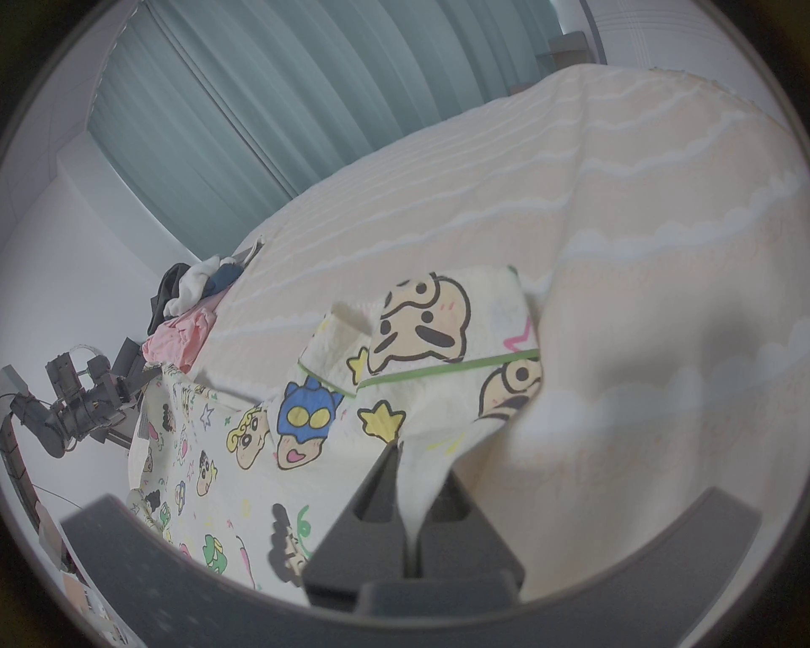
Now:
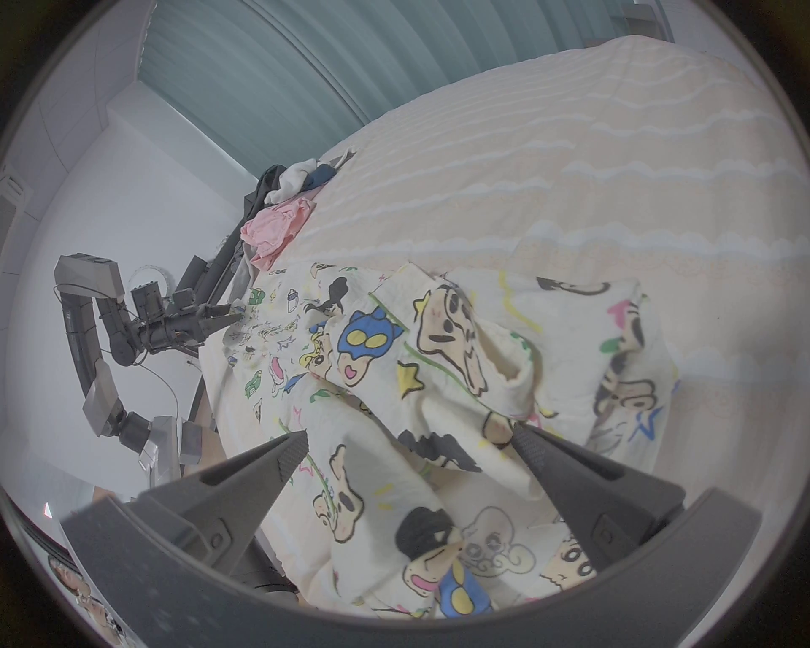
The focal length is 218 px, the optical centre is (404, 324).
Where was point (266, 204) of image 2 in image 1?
[165, 316]
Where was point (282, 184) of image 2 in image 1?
[180, 292]
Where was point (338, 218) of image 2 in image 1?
[217, 368]
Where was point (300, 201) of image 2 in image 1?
[197, 315]
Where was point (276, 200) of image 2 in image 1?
[176, 312]
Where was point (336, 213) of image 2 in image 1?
[218, 355]
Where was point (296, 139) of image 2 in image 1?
[227, 215]
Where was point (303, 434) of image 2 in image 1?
moved
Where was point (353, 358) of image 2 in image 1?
moved
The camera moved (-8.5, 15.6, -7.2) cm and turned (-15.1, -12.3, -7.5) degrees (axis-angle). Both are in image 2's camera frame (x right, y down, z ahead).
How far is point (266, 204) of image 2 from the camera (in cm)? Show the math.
In image 1: (165, 316)
Lens distortion: too large to triangulate
Estimated depth ≈ 53.9 cm
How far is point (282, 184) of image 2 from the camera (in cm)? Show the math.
In image 1: (180, 292)
Lens distortion: too large to triangulate
Estimated depth ≈ 53.4 cm
